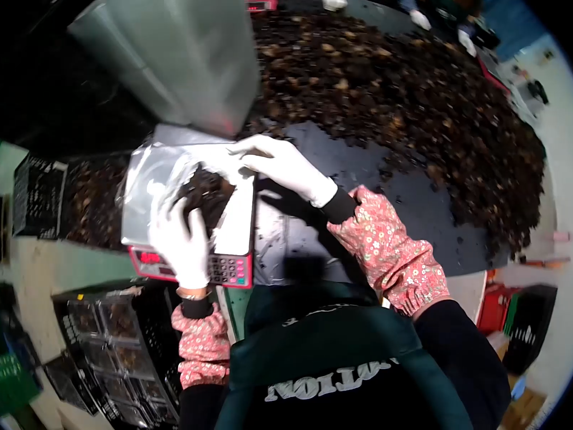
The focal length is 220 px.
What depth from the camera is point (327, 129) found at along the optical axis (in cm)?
51.4

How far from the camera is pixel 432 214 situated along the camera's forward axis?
0.537 meters

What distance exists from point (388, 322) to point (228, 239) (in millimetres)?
310

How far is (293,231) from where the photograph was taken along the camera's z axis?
512 millimetres

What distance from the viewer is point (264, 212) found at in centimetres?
51.2

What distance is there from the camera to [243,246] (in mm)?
404

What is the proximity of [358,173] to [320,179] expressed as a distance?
279 mm

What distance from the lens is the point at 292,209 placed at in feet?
1.731

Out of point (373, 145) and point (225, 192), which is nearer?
point (225, 192)

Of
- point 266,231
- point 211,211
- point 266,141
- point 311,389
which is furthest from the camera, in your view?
point 266,231

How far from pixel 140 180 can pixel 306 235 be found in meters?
0.397

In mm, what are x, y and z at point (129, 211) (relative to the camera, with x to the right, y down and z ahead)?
(-340, -12, 387)

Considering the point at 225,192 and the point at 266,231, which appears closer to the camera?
the point at 225,192

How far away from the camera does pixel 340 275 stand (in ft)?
1.636

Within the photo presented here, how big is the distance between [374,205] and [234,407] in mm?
312

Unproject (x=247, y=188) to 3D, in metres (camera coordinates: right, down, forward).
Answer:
(-0.075, -0.052, 0.411)

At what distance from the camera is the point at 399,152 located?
54.6 centimetres

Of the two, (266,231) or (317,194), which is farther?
(266,231)

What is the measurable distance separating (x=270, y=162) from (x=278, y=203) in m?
0.231

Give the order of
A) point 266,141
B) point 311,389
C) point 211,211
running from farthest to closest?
point 211,211 → point 266,141 → point 311,389

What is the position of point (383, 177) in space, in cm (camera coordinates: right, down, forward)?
(25.4, -9.8, 52.9)

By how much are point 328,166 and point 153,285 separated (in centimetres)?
53.3

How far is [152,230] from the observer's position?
32.8 cm
